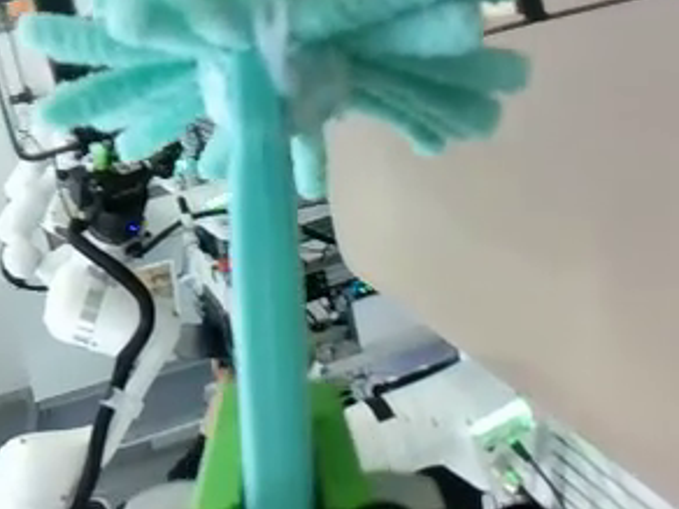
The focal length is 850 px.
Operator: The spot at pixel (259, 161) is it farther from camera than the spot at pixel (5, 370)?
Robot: nope
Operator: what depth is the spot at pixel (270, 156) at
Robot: 12.8 cm
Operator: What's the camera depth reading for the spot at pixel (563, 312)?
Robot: 66.3 cm
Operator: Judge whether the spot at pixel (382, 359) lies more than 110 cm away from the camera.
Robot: yep
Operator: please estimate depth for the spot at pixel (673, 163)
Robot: 49.0 cm
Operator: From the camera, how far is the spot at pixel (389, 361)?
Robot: 254.8 cm
